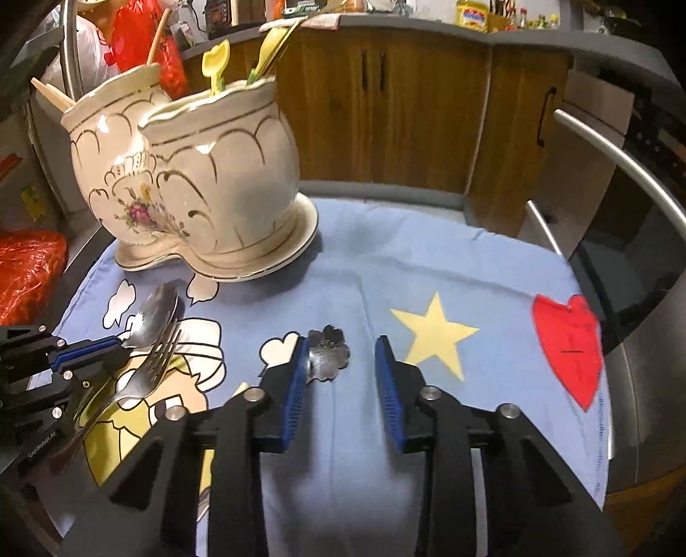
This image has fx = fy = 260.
Find the distance between pixel 176,283 and the camera. I need it in inches. Number only. -> 6.7
Find the distance between pixel 441,182 and the camera. I need it in inches. Number only. -> 38.5
Find the distance between pixel 273,417 and the camera. I need it in inches. Number only. -> 2.8
Find the distance between pixel 268,193 and the camera. I need it in inches. Number only. -> 5.0
Find the distance between pixel 350,166 and the camera. I need it in inches. Number only. -> 39.5
